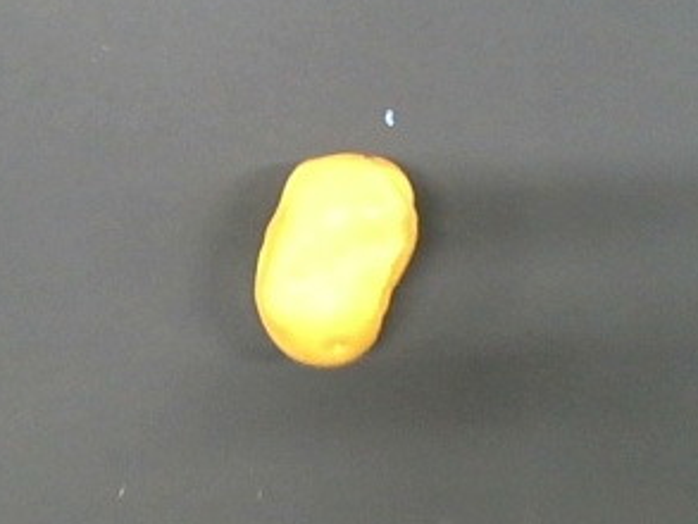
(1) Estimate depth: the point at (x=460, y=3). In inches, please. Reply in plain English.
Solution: In this image, the depth of the point at (x=460, y=3) is roughly 15.3 in.
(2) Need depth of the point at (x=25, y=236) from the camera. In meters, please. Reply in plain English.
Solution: The z-distance from the camera to the point at (x=25, y=236) is 0.401 m.
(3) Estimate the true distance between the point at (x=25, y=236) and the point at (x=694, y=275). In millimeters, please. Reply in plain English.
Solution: The point at (x=694, y=275) lies at a distance from the point at (x=25, y=236) of about 302 mm.
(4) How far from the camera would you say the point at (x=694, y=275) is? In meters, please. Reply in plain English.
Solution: The point at (x=694, y=275) lies at roughly 0.427 m from the camera.
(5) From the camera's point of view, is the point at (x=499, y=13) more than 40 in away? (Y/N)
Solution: N
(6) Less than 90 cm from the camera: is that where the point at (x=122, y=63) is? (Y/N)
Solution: Y
